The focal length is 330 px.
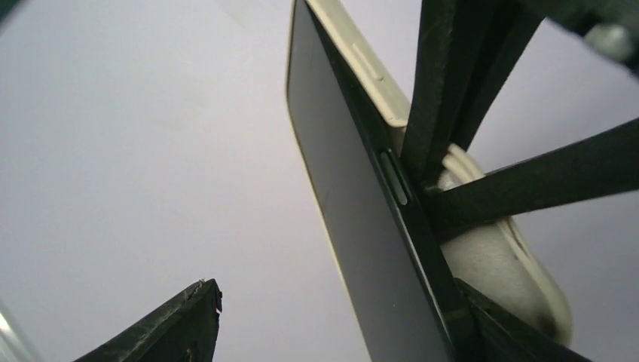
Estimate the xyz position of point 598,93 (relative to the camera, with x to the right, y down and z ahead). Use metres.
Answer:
(0.312, -0.097, 0.362)

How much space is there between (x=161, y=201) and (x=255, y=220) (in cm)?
13.7

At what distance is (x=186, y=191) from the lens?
1.458ft

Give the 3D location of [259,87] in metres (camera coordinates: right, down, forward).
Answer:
(-0.078, -0.119, 0.417)

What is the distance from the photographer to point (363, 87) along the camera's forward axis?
103 millimetres

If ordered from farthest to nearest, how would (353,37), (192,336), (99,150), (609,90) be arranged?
(99,150)
(609,90)
(353,37)
(192,336)

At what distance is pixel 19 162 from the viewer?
48.6 centimetres

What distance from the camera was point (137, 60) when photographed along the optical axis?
1.435 ft

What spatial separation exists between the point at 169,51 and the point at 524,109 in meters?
0.45

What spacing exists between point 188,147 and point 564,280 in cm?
49.8

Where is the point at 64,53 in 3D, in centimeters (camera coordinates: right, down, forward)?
(-36.2, -17.9, 45.6)

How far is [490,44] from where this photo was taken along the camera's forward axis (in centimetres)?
7.7

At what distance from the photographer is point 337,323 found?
1.421 ft

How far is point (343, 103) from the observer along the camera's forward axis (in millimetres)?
104

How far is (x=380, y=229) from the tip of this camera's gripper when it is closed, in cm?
2.5

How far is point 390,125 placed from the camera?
0.10 m

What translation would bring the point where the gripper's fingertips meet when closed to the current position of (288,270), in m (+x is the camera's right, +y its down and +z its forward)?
(-0.045, 0.086, 0.342)

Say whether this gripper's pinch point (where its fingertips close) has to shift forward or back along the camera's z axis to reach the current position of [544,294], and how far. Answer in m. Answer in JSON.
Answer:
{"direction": "back", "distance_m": 0.018}

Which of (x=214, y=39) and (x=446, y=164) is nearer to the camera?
(x=446, y=164)

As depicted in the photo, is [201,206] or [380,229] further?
[201,206]

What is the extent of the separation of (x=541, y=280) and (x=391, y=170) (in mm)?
45

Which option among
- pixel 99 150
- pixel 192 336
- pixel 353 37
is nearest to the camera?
pixel 192 336

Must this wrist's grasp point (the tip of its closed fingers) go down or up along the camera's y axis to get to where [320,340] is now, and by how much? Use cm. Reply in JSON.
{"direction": "down", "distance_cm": 18.2}

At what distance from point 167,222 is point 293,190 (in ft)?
0.61

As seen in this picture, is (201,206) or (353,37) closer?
(353,37)

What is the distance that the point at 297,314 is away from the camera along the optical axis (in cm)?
44.1

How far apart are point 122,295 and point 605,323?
0.64 m
